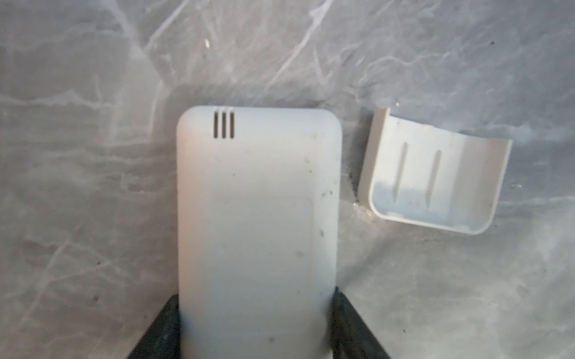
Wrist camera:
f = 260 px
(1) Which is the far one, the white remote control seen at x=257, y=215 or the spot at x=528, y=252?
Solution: The spot at x=528, y=252
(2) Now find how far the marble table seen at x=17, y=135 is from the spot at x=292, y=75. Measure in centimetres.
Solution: 9.5 cm
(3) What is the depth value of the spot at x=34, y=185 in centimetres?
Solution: 7.7 cm
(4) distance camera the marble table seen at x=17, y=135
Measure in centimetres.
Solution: 7.4 cm
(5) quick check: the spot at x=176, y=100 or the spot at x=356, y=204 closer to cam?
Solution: The spot at x=176, y=100
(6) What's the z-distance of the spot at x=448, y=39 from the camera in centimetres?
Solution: 11.1 cm
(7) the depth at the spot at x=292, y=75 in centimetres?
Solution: 9.6 cm
